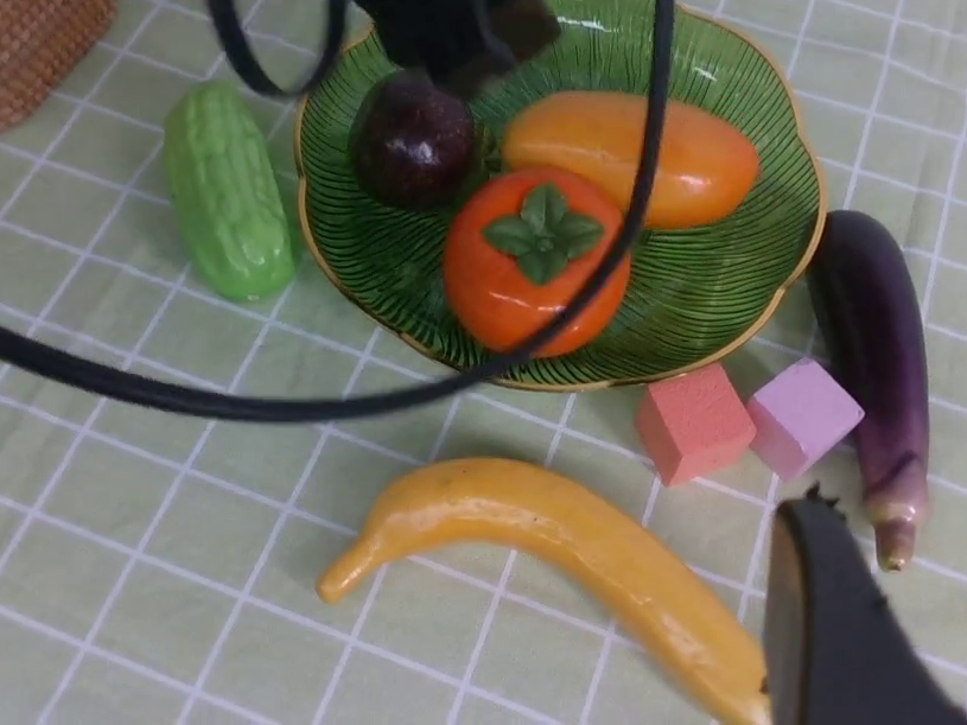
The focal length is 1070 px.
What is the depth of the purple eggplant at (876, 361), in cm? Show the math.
Real span ≈ 15.5 cm
Endpoints: (845, 210), (914, 538)
Apparent span = √((914 − 845)² + (538 − 210)²) = 335 px
Depth = focal length × real span / apparent span = 1070 × 15.5 / 335 = 49.5 cm
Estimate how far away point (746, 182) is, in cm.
50.7
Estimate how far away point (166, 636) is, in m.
0.428
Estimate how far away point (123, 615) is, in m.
0.432
